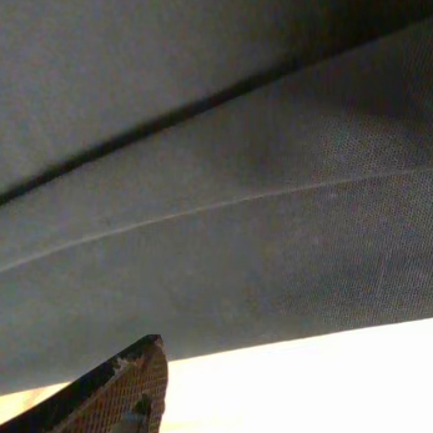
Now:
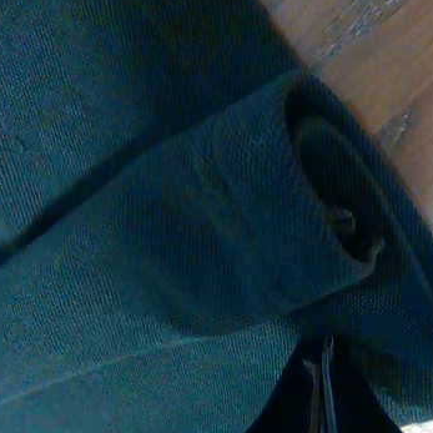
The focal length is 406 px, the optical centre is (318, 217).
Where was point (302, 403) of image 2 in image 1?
on the gripper
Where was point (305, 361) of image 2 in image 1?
on the gripper
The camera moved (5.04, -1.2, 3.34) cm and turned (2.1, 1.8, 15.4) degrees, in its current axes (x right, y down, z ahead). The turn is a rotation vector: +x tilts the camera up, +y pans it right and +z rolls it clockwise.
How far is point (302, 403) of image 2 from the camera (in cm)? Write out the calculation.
Match in image 1: it moves with the camera, so can't triangulate
Estimated depth ≈ 6.6 cm
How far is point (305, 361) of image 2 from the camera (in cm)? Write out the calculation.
Match in image 1: it moves with the camera, so can't triangulate
Estimated depth ≈ 8.0 cm
